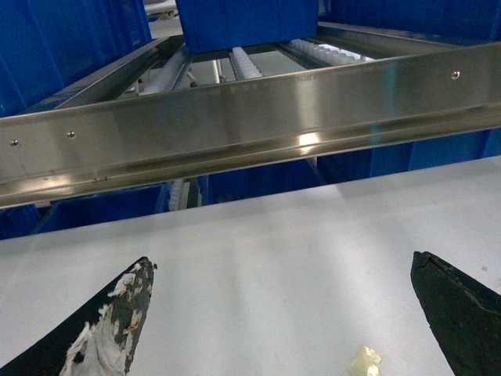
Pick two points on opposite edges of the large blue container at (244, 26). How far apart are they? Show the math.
Actual span: about 32.3 cm
Edge pixels: (182, 26), (316, 26)
Span in pixels = 316 - 182 = 134 px
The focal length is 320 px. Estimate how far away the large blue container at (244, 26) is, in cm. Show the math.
Distance from the camera = focal length * actual span / span in pixels = 320 * 32.3 / 134 = 77.1 cm
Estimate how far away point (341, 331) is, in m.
0.296
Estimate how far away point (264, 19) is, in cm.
74.9
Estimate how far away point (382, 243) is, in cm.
37.4
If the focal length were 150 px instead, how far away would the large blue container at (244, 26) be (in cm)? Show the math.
Distance from the camera = focal length * actual span / span in pixels = 150 * 32.3 / 134 = 36.2 cm
